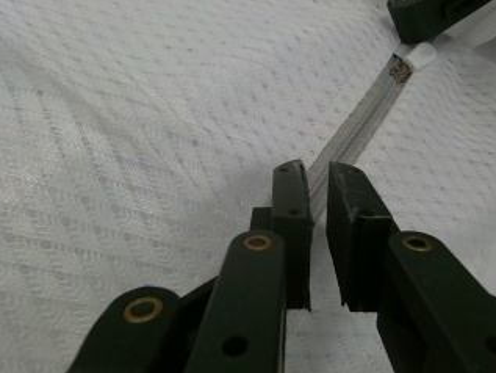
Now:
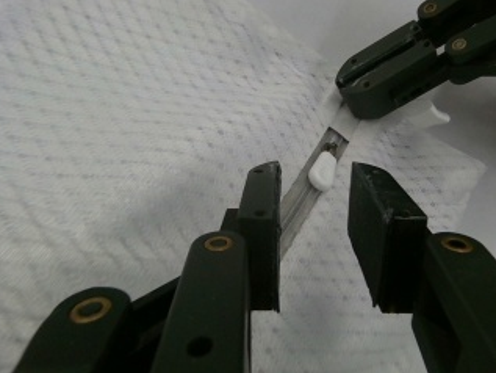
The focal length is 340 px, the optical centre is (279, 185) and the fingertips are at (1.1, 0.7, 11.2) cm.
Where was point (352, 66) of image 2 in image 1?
out of view
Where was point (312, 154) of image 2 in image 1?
[378, 77]
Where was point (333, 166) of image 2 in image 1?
[398, 91]
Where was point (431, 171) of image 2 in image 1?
out of view
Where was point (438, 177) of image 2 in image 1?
out of view
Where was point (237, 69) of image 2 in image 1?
out of view
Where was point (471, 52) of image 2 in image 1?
out of view
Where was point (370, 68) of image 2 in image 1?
out of view
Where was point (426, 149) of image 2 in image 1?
[494, 77]
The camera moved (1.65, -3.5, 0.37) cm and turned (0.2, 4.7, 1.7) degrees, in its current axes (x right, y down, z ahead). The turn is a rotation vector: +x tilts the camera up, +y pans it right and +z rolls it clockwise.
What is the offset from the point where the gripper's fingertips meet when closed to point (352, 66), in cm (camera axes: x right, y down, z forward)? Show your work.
Same point in image 1: out of view, so can't triangulate
Depth ≈ 14.8 cm
Right of the camera = (x − centre x) × depth ÷ focal length = (352 − 279) × 14.8 ÷ 340 = 3.2 cm
Down from the camera = (y − centre y) × depth ÷ focal length = (66 − 185) × 14.8 ÷ 340 = -5.2 cm
Offset = (right, down, depth) − fingertips = (3.2, -5.2, 14.8) − (1.1, 0.7, 11.2) = (2.1, -5.9, 3.6) cm
Between the fingers? no
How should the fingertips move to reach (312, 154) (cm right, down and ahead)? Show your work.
Same point in image 1: (378, 77)
Lens distortion: small
Without the rotation = (378, 77) rotated by (-0.2, -4.7, -1.7) degrees = (345, 78)
Shift in y = 78 − 154 = -76 px
Pixels from centre = 78 − 185 = -107 px
Depth = (focal length × move down − pixels from centre × move ahead) ÷ shift = (340 × (-3.5) − (-107) × 0.37) ÷ (-76) = (-1190 − (-39.59)) ÷ (-76) = -1150.41 ÷ (-76) = 15.1 cm
Right of the camera = (x − centre x) × depth ÷ focal length = (312 − 279) × 15.1 ÷ 340 = 1.5 cm
Down from the camera = (y − centre y) × depth ÷ focal length = (154 − 185) × 15.1 ÷ 340 = -1.4 cm
Offset = (right, down, depth) − fingertips = (1.5, -1.4, 15.1) − (1.1, 0.7, 11.2) = (0.4, -2.1, 3.9) cm
Between the fingers? no
